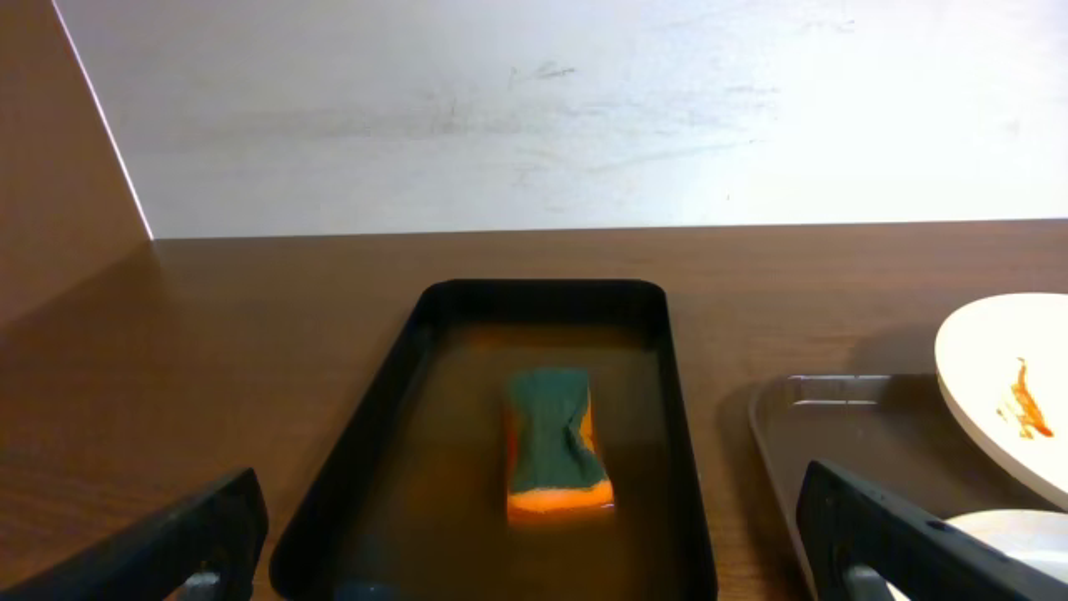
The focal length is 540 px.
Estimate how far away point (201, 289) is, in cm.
55.4
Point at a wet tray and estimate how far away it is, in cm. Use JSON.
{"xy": [865, 423], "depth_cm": 33.2}
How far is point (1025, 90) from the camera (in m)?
0.517
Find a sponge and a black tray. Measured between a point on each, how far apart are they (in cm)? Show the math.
Sponge: pixel (558, 476), depth ≈ 28.3 cm
Black tray: pixel (397, 533), depth ≈ 28.2 cm
Offset in the image plane ≈ 8.9 cm
Depth offset = 28.3 - 28.2 = 0.1 cm
Distance = √(offset in the image plane² + depth offset²) = √(8.9² + 0.1²) = 8.9 cm
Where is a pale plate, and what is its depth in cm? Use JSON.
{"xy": [1022, 533], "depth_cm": 24.4}
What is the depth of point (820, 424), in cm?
33.2
